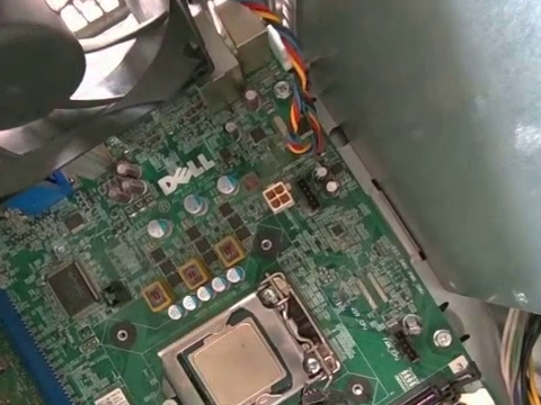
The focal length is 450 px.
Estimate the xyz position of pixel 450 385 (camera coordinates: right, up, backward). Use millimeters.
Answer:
(76, -78, -179)

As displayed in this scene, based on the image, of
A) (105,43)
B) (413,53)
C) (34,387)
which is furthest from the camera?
(34,387)

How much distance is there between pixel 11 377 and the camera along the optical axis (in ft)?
0.584

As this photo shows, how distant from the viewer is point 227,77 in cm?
18.1

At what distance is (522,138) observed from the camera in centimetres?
8.5

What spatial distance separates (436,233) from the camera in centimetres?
16.9

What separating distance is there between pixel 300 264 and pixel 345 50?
93 millimetres

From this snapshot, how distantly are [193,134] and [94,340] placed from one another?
0.336 ft

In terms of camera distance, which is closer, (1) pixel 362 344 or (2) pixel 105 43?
(2) pixel 105 43

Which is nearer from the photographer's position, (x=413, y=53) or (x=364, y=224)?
(x=413, y=53)

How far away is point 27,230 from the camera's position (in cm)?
20.7

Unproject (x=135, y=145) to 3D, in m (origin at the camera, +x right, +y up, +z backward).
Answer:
(-0.061, 0.026, -0.209)

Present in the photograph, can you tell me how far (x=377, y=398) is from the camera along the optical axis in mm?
189

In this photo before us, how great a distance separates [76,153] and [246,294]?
8.9cm

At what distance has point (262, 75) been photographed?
0.687ft

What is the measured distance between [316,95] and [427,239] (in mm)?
87

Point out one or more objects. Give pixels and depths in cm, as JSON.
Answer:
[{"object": "cpu", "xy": [233, 369], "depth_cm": 18.7}, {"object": "metal lever", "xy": [293, 323], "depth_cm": 19.1}, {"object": "green motherboard", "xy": [221, 215], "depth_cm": 20.2}, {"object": "black fan", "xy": [6, 35], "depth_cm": 9.7}]

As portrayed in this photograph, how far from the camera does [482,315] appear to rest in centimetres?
19.9
